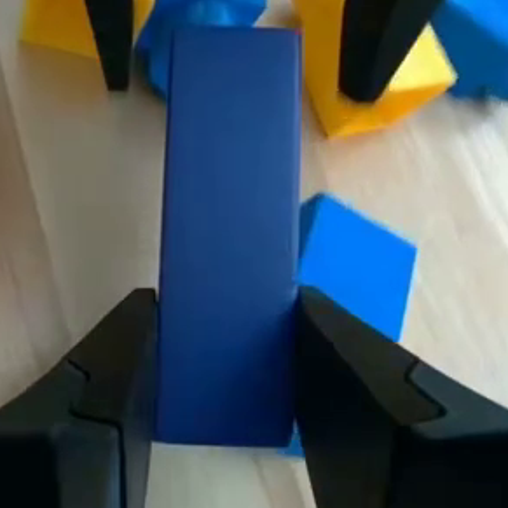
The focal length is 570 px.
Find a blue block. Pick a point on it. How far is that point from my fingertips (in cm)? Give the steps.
Where the fingertips would meet: at (226, 309), depth ≈ 10.9 cm
Blue block: at (233, 121), depth ≈ 10.3 cm
Forward = object depth − fingertip depth = 10.3 − 10.9 = -0.6 cm
Right of the fingertips ≈ 0.1 cm
Down from the fingertips ≈ -3.5 cm
Straight-line distance = √(forward² + right² + down²) = √((-0.6)² + 0.1² + (-3.5)²) = 3.6 cm
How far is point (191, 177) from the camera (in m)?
0.101
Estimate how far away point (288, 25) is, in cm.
20.4
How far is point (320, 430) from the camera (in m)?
0.084
